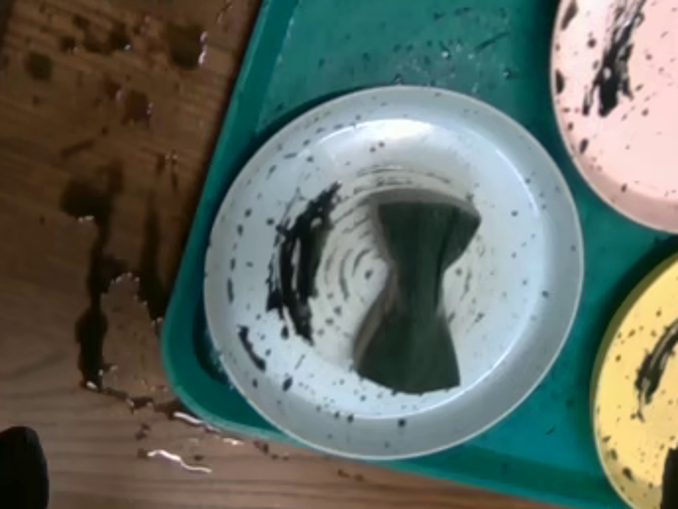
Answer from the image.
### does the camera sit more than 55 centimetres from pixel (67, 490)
no

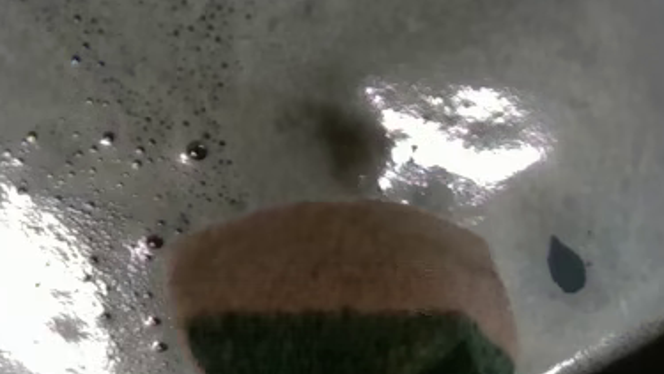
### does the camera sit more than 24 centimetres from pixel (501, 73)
no

